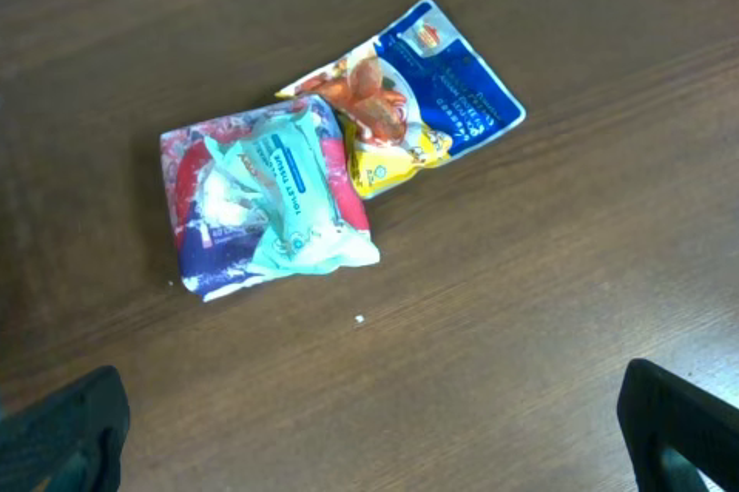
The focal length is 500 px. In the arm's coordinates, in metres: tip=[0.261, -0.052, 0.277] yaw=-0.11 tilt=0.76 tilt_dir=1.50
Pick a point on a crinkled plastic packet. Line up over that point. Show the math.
Crinkled plastic packet: pixel (421, 97)
Where the gripper would land: (387, 376)
Error right in the picture ≈ 0.028 m
Error up in the picture ≈ 0.220 m
Picture right, in the arm's axes = (cos(yaw), sin(yaw)) = (cos(-0.11), sin(-0.11)) = (0.994, -0.110)
Picture up, in the arm's axes = (-sin(yaw), cos(yaw)) = (0.110, 0.994)
Move = error right × picture right + error up × picture up = 0.028 × (0.994, -0.110) + 0.220 × (0.110, 0.994) = (0.052, 0.216) m
New position = tip + move = (0.261, -0.052) + (0.052, 0.216) = (0.313, 0.164) m
Distance to move = √(0.052² + 0.216²) = 0.222 m
Lined up before the move (within 0.02 m)? 0.222 ≥ 0.02, so no
